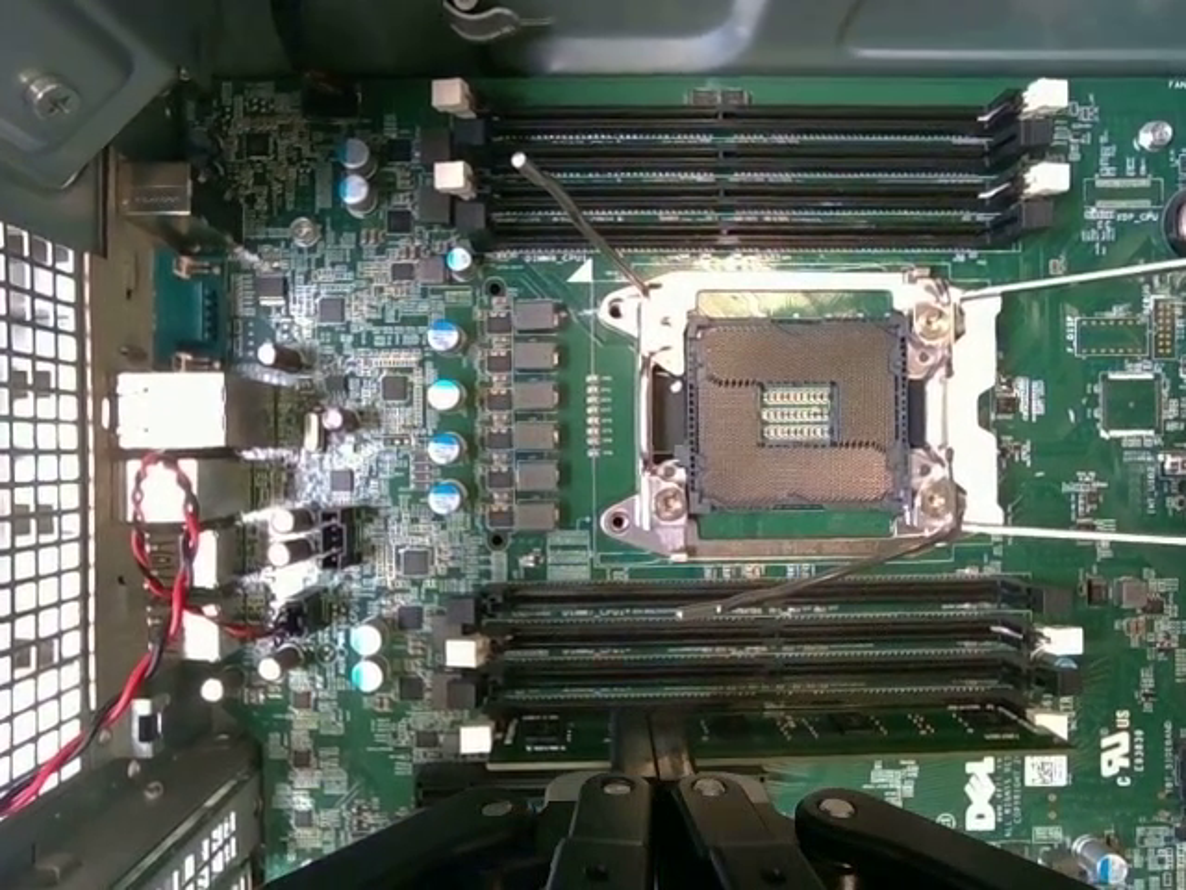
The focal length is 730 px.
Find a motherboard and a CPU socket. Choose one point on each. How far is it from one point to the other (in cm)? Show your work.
Motherboard: pixel (569, 477), depth ≈ 19.6 cm
CPU socket: pixel (801, 390), depth ≈ 19.6 cm
Gap in the image plane ≈ 6.7 cm
Depth gap = 19.6 − 19.6 = 0.0 cm
Distance = √(gap in the image plane² + depth gap²) = √(6.7² + 0.0²) = 6.7 cm
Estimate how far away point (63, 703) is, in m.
0.150
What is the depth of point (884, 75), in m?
0.195
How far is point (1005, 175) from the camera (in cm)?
18.8
